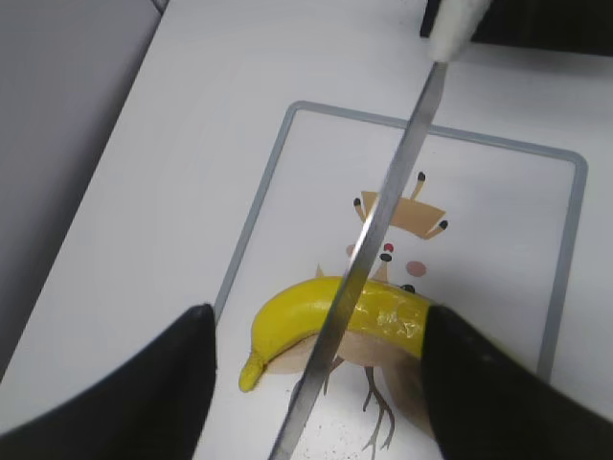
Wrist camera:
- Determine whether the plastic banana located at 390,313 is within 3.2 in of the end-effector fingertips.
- no
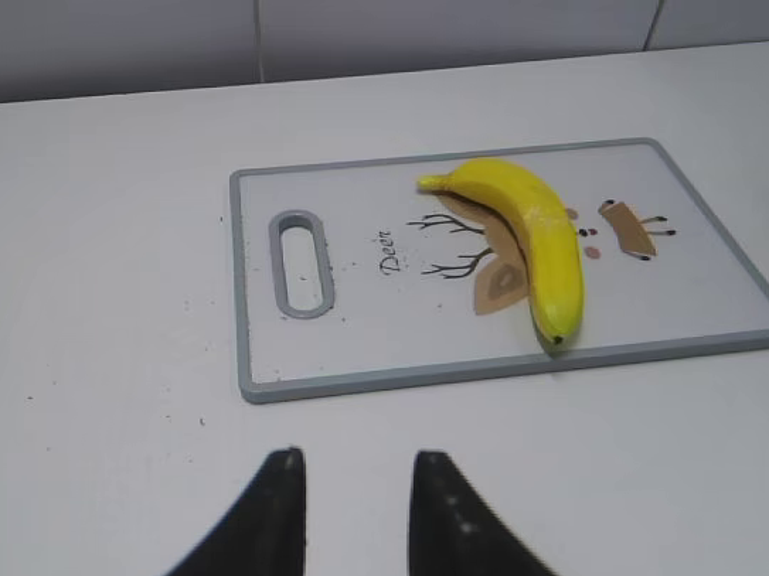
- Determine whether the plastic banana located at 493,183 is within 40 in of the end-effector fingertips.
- yes
